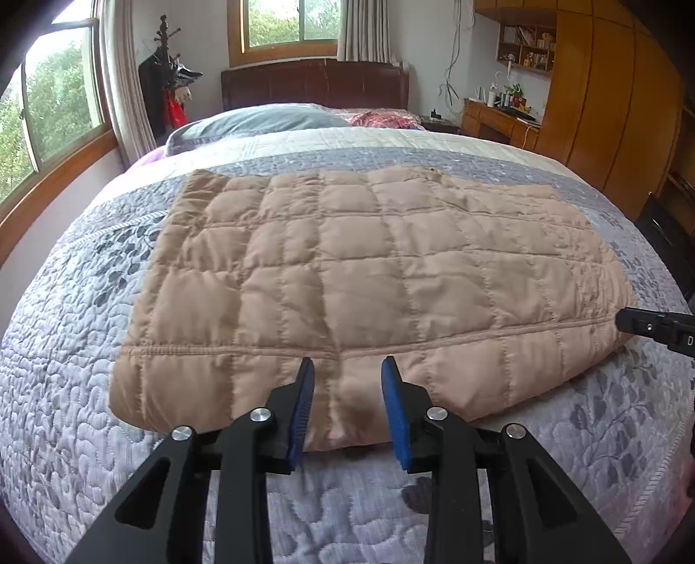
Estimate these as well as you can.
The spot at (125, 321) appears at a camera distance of 19cm.
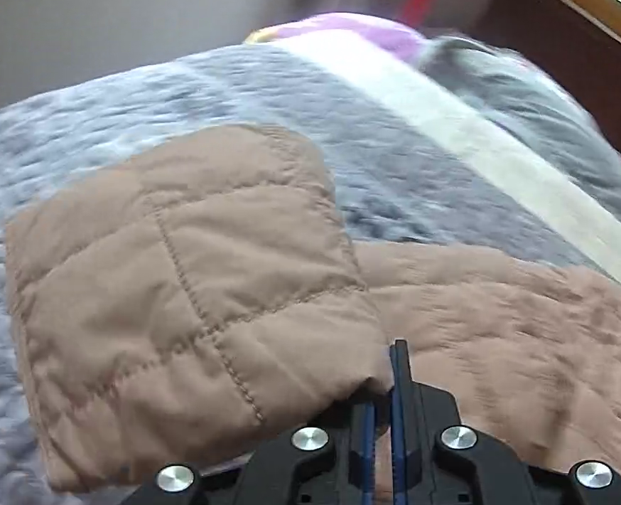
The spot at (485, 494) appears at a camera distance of 6cm.
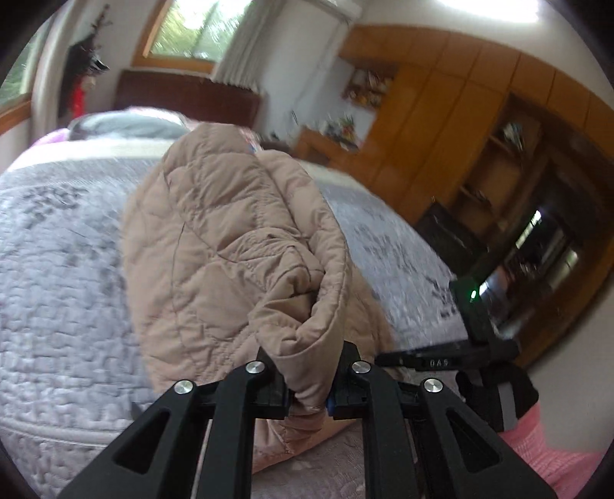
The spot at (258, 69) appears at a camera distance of 207cm.
